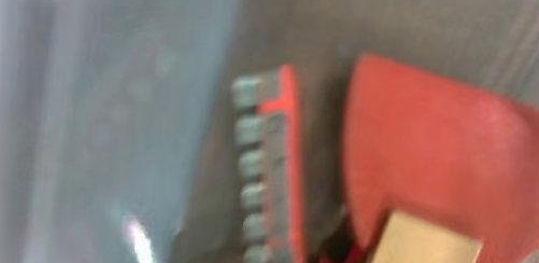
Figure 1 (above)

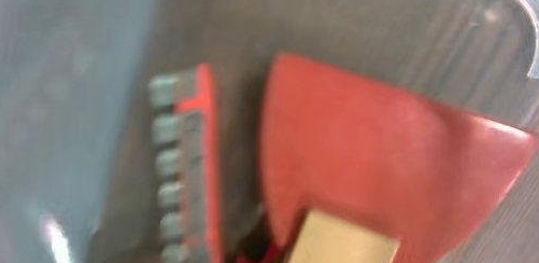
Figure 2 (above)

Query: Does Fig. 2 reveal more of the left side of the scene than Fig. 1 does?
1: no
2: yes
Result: 1
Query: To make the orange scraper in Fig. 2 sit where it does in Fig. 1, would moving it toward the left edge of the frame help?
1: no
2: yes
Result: 1
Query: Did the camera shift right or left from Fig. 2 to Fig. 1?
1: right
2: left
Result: 2
